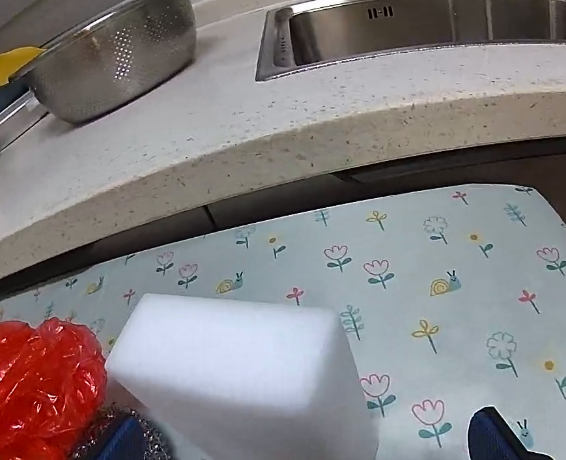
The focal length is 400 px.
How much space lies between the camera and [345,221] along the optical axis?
0.28m

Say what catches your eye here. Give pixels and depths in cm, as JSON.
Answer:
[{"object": "kitchen counter", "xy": [370, 127], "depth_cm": 25.7}, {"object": "colander", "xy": [123, 55], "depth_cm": 40.4}, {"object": "flower-print mat", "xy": [488, 283], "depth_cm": 20.4}, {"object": "white sponge block", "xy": [247, 381], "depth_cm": 9.0}, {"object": "crumpled red plastic bag", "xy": [19, 394], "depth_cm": 13.7}]

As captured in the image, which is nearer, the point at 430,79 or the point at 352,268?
the point at 352,268

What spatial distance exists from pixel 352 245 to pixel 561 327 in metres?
0.14

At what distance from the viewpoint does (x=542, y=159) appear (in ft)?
0.90

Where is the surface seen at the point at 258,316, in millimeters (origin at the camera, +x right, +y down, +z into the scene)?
(-7, 23, 104)

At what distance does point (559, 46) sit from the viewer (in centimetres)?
28.9

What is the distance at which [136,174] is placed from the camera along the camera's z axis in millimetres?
280

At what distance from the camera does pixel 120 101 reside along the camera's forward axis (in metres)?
0.44

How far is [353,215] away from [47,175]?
1.013 feet

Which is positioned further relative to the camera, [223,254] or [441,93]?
[223,254]

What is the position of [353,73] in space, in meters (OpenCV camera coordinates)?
(0.055, -0.128, 0.306)

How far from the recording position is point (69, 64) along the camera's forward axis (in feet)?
1.27

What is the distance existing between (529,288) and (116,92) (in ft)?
1.48

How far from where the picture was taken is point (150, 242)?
327 millimetres

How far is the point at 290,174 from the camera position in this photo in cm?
28.0

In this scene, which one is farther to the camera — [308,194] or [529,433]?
[308,194]

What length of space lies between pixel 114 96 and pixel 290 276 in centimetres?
33.1
